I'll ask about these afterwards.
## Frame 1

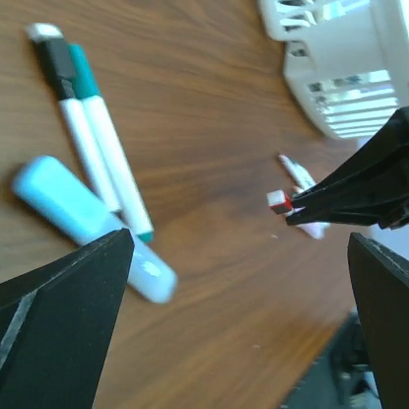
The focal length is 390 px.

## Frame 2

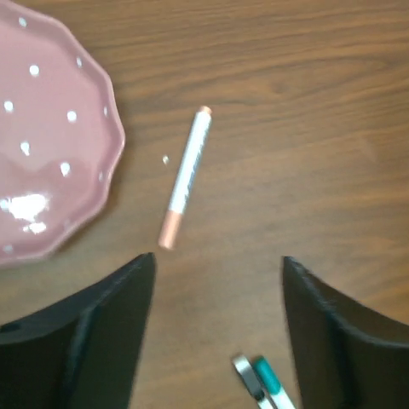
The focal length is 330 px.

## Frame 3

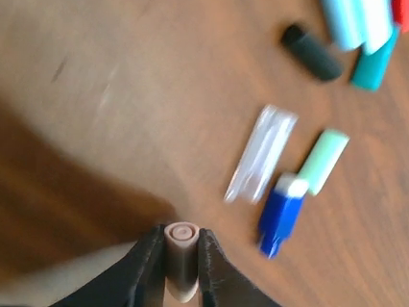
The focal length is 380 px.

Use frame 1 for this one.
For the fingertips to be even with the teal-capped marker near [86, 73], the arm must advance 106 mm.
